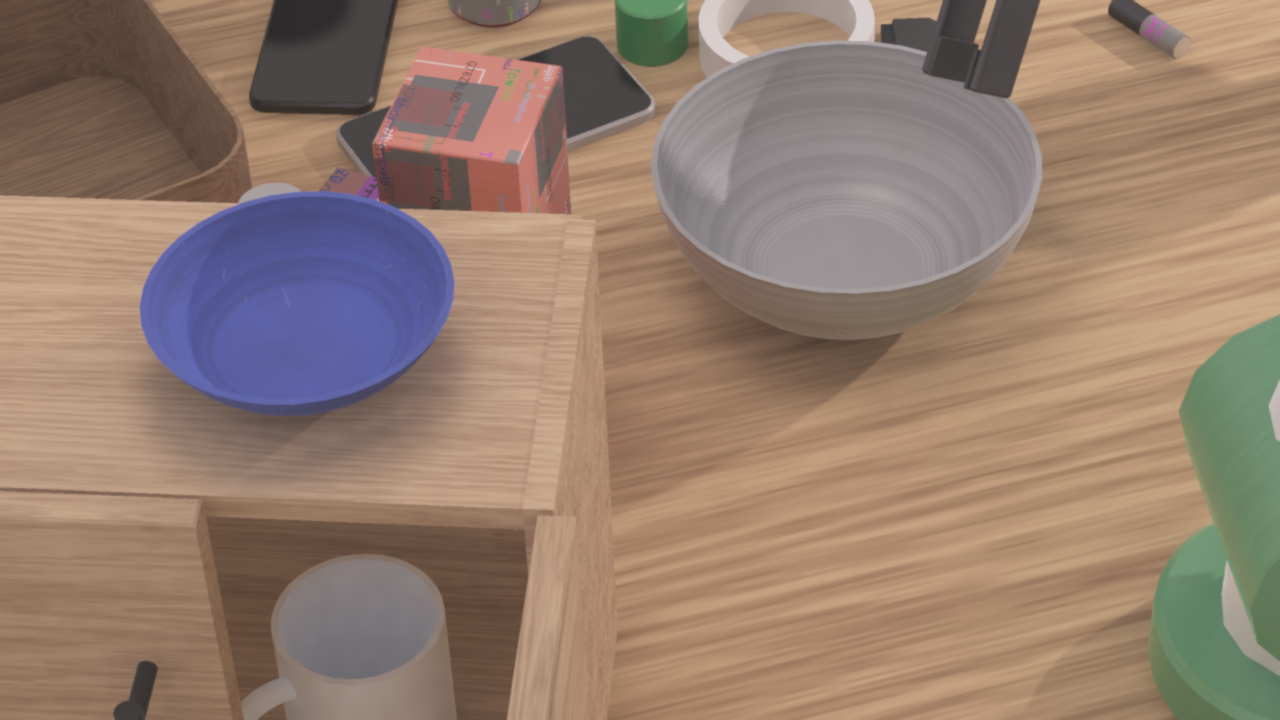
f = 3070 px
Kindly provide the distance between the point at (x=316, y=313) and the bowl at pixel (x=844, y=187). Answer in a sentence.
Taking depth into account, the point at (x=316, y=313) and the bowl at pixel (x=844, y=187) are 0.47 metres apart.
From this vantage point, how far off is the battery at pixel (x=1150, y=27)? Answer in a sentence.
The battery at pixel (x=1150, y=27) appears at a camera distance of 1.68 metres.
Report the depth value at the bowl at pixel (x=844, y=187). Answer in a sentence.
Looking through the camera, the bowl at pixel (x=844, y=187) is about 1.59 metres away.
What's the length of the vector from the battery at pixel (x=1150, y=27) to the cylinder at pixel (x=651, y=31)? Answer in a sentence.
Between the battery at pixel (x=1150, y=27) and the cylinder at pixel (x=651, y=31), the distance is 0.27 metres.
Quick check: how far is the point at (x=670, y=215) from the point at (x=153, y=244)? Answer in a sentence.
The point at (x=670, y=215) and the point at (x=153, y=244) sit about 0.33 metres from each other.
What's the depth to the point at (x=197, y=395)? Answer in a sentence.
The camera depth at the point at (x=197, y=395) is 1.16 metres.
I need the actual distance from the point at (x=518, y=103) to the point at (x=520, y=197), not the on-screen one. Answer in a sentence.
Going straight from the point at (x=518, y=103) to the point at (x=520, y=197) covers 0.05 metres.
Give the depth of the cylinder at pixel (x=651, y=31) relative to the camera. Answer in a sentence.
The range from the camera to the cylinder at pixel (x=651, y=31) is 1.67 metres.
